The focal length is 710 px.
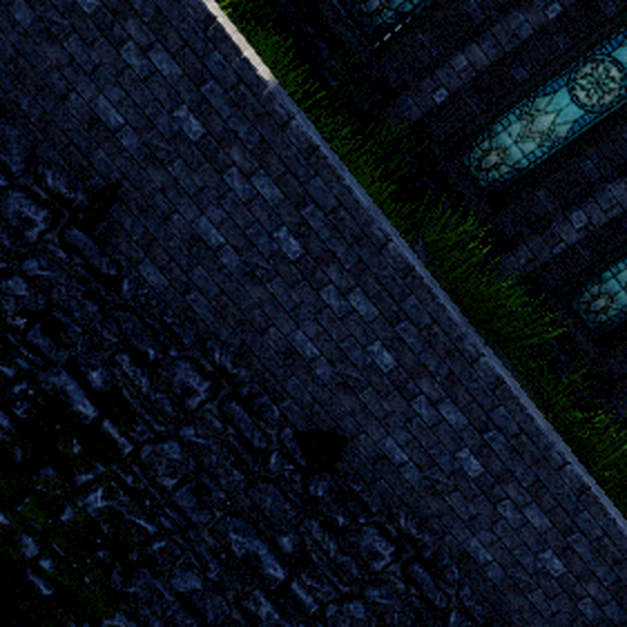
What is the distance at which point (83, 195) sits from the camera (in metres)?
6.87

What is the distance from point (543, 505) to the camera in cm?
794

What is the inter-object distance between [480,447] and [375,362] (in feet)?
4.68

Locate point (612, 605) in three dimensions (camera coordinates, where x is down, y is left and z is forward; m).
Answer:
(3.06, -3.22, 8.38)

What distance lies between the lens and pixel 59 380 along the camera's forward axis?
7.48 m

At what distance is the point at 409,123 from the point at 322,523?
18.6ft

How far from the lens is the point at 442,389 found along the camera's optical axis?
747 cm

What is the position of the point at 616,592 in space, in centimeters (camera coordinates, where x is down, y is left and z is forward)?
(290, -325, 831)

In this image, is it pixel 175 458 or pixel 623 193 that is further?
pixel 623 193

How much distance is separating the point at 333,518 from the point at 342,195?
353cm

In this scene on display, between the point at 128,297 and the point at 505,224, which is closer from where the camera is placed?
the point at 128,297

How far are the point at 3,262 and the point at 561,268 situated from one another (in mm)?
8237

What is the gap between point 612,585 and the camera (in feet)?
27.2

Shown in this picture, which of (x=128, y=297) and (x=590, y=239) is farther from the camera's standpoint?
(x=590, y=239)

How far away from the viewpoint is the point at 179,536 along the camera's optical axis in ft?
26.6

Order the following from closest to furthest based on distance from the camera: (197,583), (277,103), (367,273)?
(277,103), (367,273), (197,583)

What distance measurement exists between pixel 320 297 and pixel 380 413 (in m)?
1.41

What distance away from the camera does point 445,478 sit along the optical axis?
7900mm

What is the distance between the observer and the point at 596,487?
8178 millimetres

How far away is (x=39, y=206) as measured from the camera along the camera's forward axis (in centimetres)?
686

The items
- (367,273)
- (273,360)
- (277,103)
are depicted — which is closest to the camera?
(277,103)

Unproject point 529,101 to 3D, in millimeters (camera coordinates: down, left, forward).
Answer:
(-3266, -3306, 10564)

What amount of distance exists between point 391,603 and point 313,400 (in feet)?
8.11
